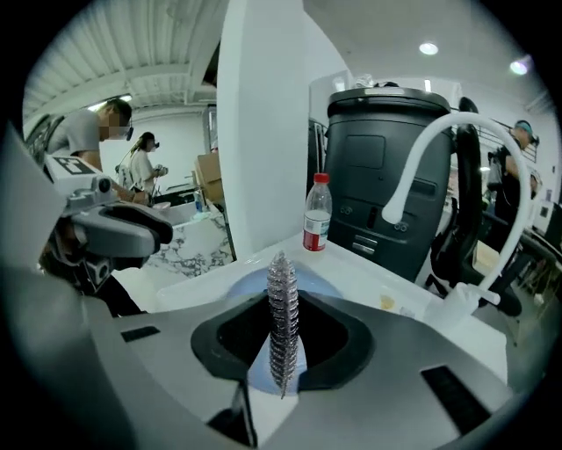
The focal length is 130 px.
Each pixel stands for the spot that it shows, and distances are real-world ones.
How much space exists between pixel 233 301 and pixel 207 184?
4.489 feet

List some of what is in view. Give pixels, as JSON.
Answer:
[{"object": "scrubber", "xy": [282, 330]}]

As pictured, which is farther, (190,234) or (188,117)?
(188,117)

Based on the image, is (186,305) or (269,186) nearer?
(186,305)

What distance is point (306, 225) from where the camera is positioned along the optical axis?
32.1 centimetres

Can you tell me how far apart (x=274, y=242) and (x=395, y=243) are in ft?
1.571

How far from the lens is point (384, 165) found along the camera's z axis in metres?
0.382

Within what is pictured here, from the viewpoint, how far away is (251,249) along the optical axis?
0.410 meters

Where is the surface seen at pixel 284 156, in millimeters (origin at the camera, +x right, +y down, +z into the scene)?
(4, -205, 363)

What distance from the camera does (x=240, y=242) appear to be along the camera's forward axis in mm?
481

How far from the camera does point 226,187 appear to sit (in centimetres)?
43.8

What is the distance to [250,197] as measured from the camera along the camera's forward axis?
0.346 metres

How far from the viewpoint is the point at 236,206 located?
398 millimetres

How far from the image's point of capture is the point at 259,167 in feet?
1.083

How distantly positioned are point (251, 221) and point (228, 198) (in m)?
0.154

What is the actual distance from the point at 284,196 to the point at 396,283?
15.55 inches

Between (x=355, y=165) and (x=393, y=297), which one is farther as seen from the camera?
(x=355, y=165)

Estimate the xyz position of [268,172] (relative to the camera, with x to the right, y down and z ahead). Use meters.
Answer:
(-0.040, -0.147, 0.352)
